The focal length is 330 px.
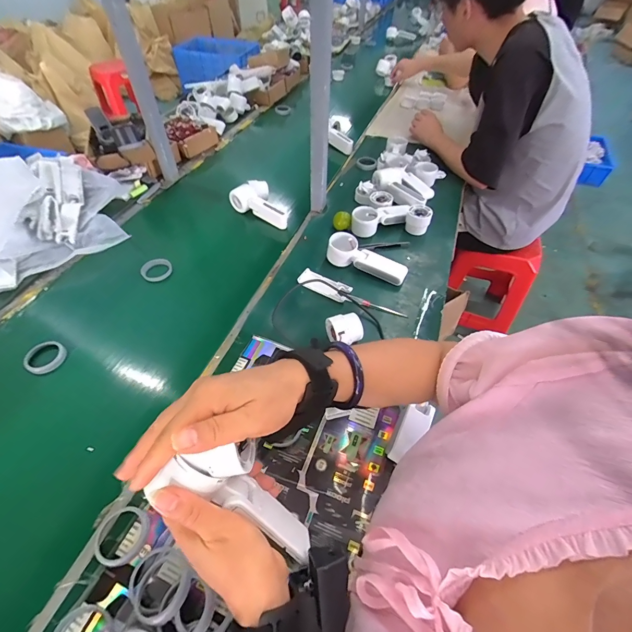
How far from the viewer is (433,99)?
4.173 ft

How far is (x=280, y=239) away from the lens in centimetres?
86.1

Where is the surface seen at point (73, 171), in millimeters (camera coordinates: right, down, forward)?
(-584, -348, 803)

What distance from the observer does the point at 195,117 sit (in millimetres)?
1119

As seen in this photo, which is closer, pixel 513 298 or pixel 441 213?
pixel 441 213

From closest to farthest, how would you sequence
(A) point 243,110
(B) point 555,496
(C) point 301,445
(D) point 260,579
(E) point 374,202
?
(B) point 555,496
(D) point 260,579
(C) point 301,445
(E) point 374,202
(A) point 243,110

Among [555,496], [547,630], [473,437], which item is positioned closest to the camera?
[547,630]

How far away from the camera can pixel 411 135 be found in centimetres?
110.2

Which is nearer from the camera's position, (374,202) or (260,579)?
(260,579)

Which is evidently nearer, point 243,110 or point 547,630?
point 547,630

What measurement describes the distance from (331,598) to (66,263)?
783 millimetres

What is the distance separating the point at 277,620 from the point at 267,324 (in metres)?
0.427

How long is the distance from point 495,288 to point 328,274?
121.1cm

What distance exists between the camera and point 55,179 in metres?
0.781

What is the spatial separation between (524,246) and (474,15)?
2.138 feet

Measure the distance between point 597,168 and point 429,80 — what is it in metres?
0.929

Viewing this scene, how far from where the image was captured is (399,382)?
34.6 centimetres

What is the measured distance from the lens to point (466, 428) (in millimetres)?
298

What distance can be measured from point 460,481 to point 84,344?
1180 millimetres

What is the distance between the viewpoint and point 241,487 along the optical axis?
29.2cm

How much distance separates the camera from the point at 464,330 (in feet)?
4.695

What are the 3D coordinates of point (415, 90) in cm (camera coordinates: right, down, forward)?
(38.3, -86.8, 128.7)

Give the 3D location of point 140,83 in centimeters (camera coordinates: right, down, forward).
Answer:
(-40.3, -53.3, 76.6)
